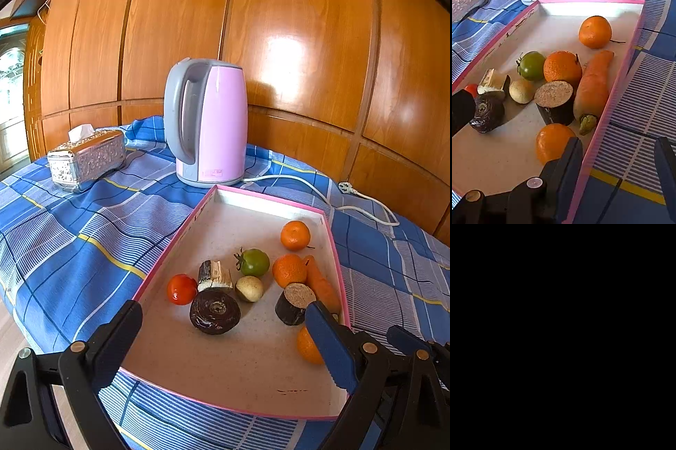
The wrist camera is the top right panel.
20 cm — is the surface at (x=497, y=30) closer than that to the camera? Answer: Nope.
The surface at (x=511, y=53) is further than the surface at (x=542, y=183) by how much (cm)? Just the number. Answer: 20.8
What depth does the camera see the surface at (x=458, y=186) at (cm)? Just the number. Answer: 18.3
